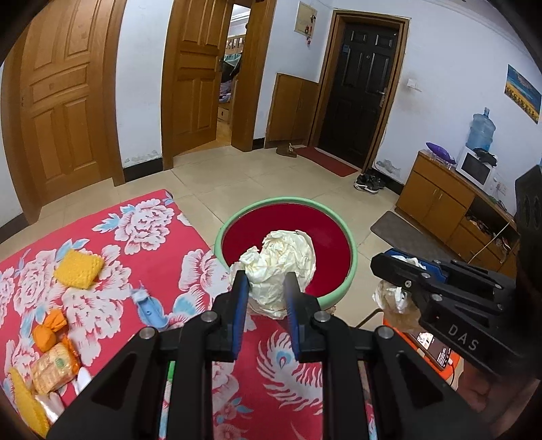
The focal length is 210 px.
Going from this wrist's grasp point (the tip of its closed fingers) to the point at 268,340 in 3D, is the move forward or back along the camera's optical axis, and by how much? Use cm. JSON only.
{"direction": "forward", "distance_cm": 6.5}

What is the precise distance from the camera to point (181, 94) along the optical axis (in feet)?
4.975

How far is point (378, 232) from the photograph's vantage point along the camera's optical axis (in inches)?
52.29

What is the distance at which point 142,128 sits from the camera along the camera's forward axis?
1232mm

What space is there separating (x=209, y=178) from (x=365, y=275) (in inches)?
50.65

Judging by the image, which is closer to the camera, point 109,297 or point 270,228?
point 109,297

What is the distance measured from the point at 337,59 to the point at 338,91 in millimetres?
465

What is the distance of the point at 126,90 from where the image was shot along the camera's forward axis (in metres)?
0.958

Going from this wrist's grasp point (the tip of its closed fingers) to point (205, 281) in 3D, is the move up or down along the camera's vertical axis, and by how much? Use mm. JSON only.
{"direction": "down", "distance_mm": 36}

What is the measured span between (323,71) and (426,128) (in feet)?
4.616

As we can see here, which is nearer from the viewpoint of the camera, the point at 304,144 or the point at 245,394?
the point at 245,394

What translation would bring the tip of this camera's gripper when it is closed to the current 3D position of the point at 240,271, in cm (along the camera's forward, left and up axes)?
(-1.2, 1.6, 0.7)

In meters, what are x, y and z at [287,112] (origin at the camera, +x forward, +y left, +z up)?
(2.128, -0.215, 1.266)

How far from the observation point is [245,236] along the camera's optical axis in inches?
16.77

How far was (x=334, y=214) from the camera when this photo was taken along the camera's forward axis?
394mm

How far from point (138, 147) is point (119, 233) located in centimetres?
140.1

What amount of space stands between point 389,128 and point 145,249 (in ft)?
7.744

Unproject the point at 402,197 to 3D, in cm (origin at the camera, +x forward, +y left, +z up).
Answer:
(150.2, -115.0, 22.9)

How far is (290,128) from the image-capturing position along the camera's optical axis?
2.320 meters

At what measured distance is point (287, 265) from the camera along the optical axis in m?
0.126

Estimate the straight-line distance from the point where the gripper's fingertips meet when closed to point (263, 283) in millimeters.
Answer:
13

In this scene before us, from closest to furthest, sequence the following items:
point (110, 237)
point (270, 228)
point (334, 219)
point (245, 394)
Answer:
point (245, 394)
point (110, 237)
point (334, 219)
point (270, 228)

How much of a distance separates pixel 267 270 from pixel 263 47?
2.136 metres

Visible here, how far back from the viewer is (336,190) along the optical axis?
1726 millimetres

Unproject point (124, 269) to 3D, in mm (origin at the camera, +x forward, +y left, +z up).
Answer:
(227, 194, -62)

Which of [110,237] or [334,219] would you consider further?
[334,219]

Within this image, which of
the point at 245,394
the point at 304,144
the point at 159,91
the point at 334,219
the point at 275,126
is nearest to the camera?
the point at 245,394
